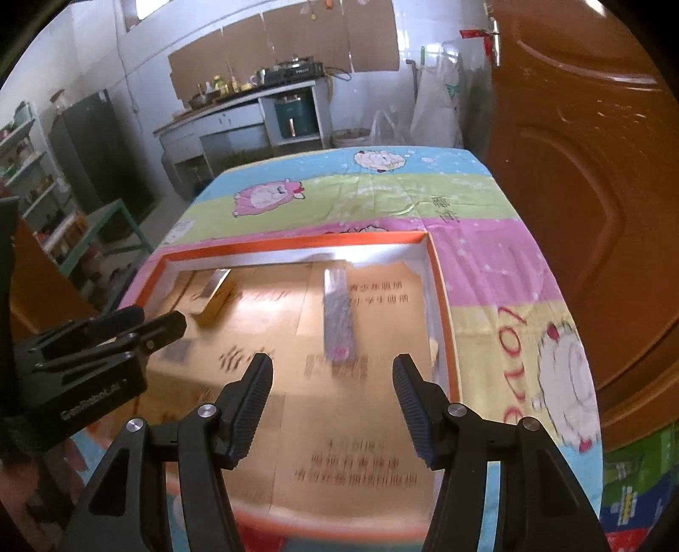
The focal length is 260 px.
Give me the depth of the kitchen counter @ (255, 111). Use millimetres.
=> approx. 1221 millimetres
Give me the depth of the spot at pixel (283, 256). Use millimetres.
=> approx. 253 millimetres
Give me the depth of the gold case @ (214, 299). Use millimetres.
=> approx. 223 millimetres
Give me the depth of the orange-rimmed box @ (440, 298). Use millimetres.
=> approx. 181 millimetres
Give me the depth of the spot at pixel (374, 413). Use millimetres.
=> approx. 157 millimetres
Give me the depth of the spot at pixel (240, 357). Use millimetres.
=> approx. 194 millimetres
